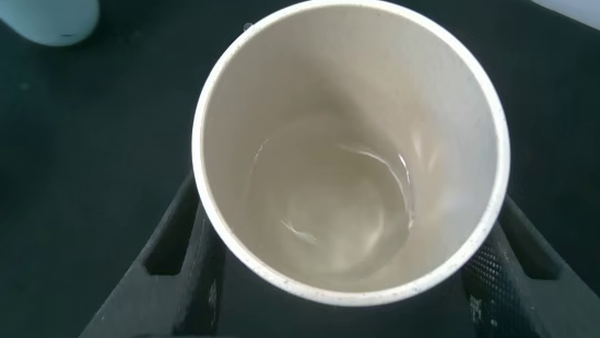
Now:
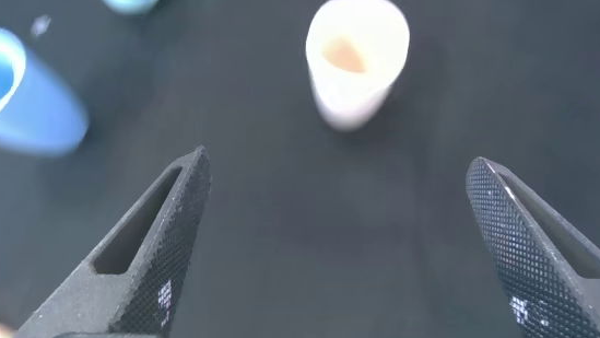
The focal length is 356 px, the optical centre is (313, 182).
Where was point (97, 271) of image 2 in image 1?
on the gripper
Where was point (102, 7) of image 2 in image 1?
[4, 28]
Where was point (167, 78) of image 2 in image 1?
[68, 154]
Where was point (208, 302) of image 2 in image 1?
out of view
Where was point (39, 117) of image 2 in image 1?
out of view
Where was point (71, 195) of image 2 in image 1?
out of view
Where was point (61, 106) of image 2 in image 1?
out of view
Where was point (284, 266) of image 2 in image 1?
out of view
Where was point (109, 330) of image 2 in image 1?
on the gripper
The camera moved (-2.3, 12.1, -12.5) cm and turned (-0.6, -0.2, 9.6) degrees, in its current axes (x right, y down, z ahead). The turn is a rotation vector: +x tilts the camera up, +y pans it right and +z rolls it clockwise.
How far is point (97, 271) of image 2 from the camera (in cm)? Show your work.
In image 1: it moves with the camera, so can't triangulate
Depth by eye ≈ 8.1 cm
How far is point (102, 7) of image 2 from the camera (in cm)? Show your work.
In image 1: (4, 28)
Lens distortion: small
Corrected for the turn = (4, 28) rotated by (0.6, 0.2, -9.6) degrees = (-17, 78)
Shift in x = -17 - 102 = -119 px
Pixels from centre = -17 - 313 = -330 px
Depth = (focal length × move right - pixels from centre × move ahead) / shift = (356 × (-2.3) - (-330) × (-12.5)) / (-119) = (-818.8 - 4125) / (-119) = -4943.8 / (-119) = 41.5 cm
